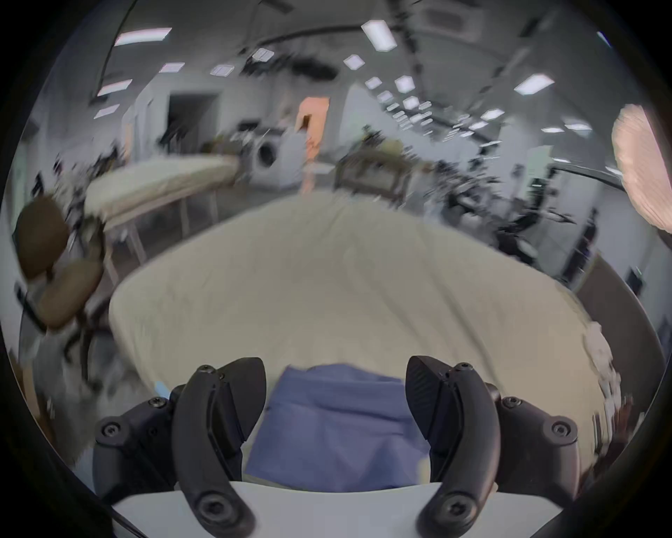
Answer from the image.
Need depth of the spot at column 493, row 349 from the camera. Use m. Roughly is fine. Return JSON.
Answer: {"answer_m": 0.35}
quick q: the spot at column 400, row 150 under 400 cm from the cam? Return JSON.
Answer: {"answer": false}
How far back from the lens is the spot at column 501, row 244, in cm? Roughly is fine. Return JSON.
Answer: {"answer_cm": 209}
